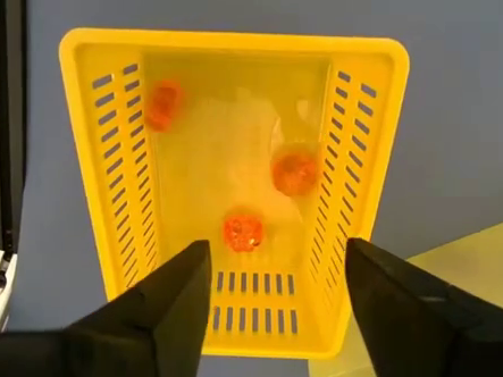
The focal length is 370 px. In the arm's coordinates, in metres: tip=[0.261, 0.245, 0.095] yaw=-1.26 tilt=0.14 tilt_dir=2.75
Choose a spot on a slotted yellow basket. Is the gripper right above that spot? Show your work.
Slotted yellow basket: pixel (234, 177)
Spot straight below the gripper: (280, 154)
Error right in the picture ≈ -0.024 m
Error up in the picture ≈ -0.013 m
Picture right, in the arm's axes = (cos(yaw), sin(yaw)) = (cos(-1.26), sin(-1.26)) = (0.306, -0.952)
Picture up, in the arm's axes = (-sin(yaw), cos(yaw)) = (0.952, 0.306)
Move = error right · picture right + error up · picture up = -0.024 · (0.306, -0.952) + (-0.013) · (0.952, 0.306) = (-0.020, 0.019) m
Goal = tip + move = (0.261, 0.245) + (-0.020, 0.019) = (0.241, 0.264) m
Distance to move = √((-0.020)² + 0.019²) = 0.028 m
Lined up (within 0.02 m)? 0.028 ≥ 0.02, so no
